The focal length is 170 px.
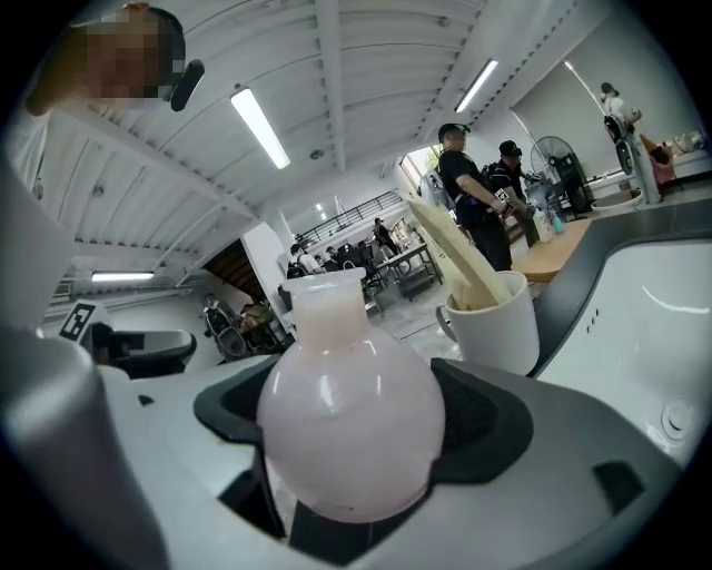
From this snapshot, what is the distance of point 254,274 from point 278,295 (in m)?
1.538

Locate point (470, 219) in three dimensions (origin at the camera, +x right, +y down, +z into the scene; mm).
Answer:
(927, -479, 1155)

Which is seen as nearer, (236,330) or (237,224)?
(236,330)

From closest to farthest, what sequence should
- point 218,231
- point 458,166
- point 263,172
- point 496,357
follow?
point 496,357 → point 458,166 → point 263,172 → point 218,231

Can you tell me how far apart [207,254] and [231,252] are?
0.667m

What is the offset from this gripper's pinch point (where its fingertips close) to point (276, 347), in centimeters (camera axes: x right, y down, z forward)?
(-157.7, 133.5, 297.5)

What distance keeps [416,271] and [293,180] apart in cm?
284.5

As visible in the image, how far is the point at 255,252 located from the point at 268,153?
234.6 cm

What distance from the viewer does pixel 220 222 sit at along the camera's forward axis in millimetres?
2619

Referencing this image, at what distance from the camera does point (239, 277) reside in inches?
165.31

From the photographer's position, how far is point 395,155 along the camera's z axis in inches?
116.78

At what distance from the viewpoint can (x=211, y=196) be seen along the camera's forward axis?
1.759m

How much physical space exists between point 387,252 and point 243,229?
2.920 meters

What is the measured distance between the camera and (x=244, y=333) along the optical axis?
2.870m

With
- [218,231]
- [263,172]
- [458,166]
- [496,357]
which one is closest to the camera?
[496,357]

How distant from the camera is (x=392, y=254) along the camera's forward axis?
3.256m

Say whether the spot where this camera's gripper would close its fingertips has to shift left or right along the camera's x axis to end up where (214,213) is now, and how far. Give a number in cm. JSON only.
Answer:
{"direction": "left", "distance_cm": 241.8}

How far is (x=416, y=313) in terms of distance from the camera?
2.239m

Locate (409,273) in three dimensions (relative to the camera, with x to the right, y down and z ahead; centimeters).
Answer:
(100.2, -11.1, 295.8)

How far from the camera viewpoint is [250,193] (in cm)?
242.5

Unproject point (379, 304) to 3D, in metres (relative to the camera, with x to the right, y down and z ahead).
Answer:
(0.483, 0.481, 3.171)

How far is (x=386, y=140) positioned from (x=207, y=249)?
4326 millimetres

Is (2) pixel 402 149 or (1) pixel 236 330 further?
(2) pixel 402 149

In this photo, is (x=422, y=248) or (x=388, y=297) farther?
(x=388, y=297)

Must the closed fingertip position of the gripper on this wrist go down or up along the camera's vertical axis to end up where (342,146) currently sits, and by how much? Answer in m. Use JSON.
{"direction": "up", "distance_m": 2.115}

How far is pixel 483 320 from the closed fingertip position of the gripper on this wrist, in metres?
0.119

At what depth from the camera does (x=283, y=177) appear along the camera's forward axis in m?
2.513
